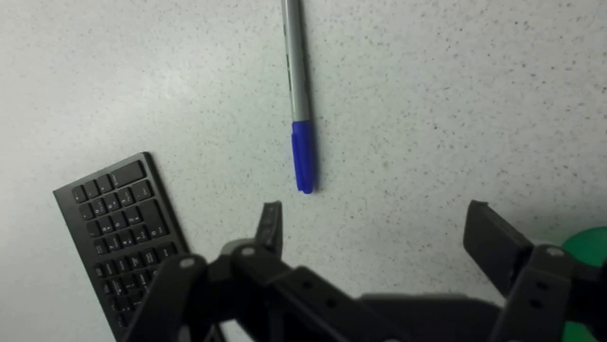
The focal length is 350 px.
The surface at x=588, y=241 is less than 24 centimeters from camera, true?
Yes.
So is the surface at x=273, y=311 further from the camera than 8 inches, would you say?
No.
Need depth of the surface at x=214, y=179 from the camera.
About 28.8 centimeters.
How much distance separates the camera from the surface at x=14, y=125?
About 39.7 centimeters.
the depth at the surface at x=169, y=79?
About 28.3 centimeters.
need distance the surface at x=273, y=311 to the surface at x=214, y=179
About 20.6 centimeters.
